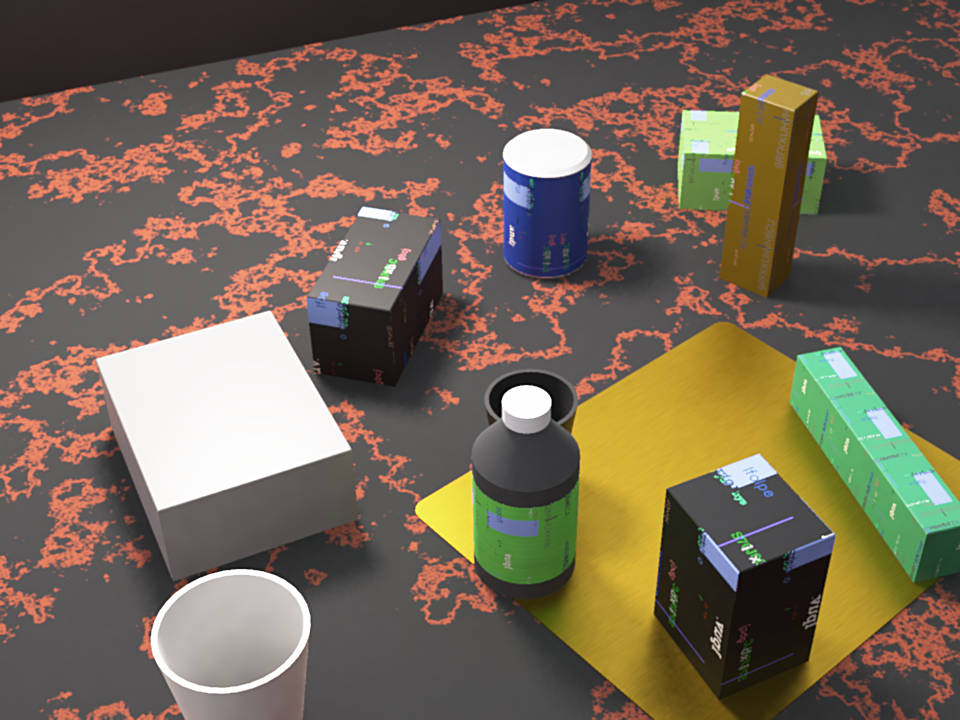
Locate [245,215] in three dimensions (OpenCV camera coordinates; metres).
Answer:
(-0.217, -0.134, 1.306)

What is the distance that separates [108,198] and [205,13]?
0.929ft

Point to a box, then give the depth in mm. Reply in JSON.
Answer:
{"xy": [227, 443], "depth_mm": 964}

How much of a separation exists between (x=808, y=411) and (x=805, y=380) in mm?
24

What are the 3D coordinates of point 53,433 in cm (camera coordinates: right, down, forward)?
(-32.6, 5.6, 107.6)

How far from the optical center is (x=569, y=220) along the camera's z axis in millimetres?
1186

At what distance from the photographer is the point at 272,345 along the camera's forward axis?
104.6 cm

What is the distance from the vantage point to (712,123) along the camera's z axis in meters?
1.306

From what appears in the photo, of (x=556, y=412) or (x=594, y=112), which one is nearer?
(x=556, y=412)

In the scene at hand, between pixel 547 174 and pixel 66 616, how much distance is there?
0.510m

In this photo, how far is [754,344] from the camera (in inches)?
45.21

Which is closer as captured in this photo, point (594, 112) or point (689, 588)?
point (689, 588)

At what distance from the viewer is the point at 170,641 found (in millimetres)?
818

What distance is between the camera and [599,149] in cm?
139.1

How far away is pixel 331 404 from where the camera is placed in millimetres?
1099

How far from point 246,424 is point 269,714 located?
24.3cm

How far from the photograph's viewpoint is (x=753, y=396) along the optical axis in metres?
1.098
